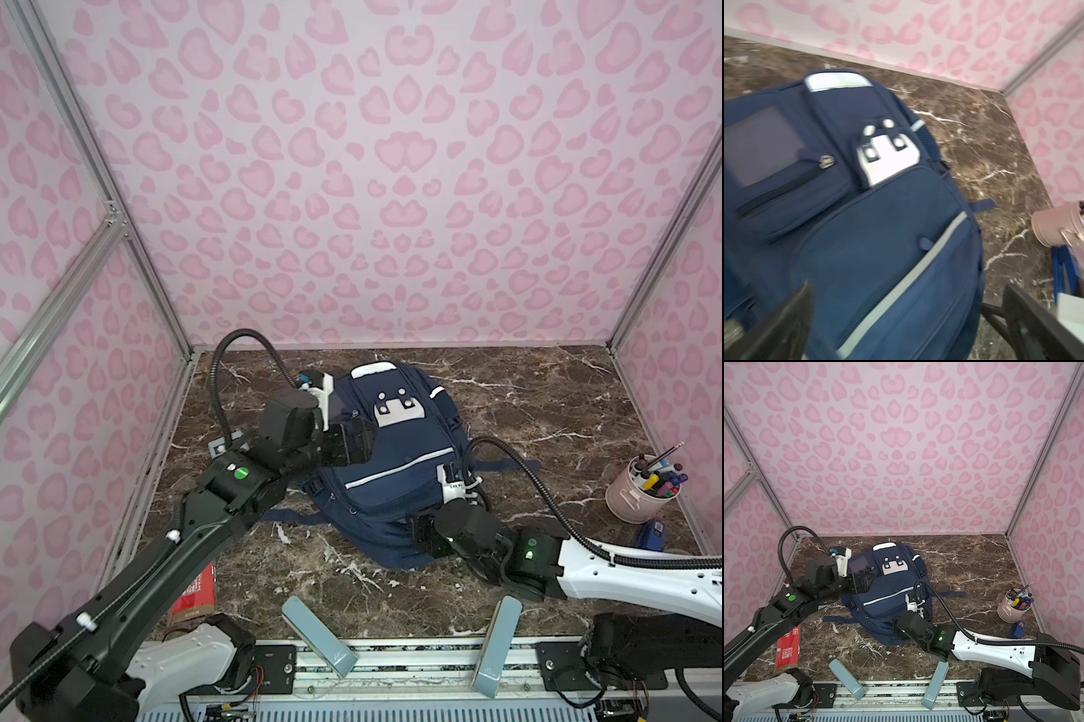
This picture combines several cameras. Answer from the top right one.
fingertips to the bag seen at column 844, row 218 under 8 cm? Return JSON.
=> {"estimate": false}
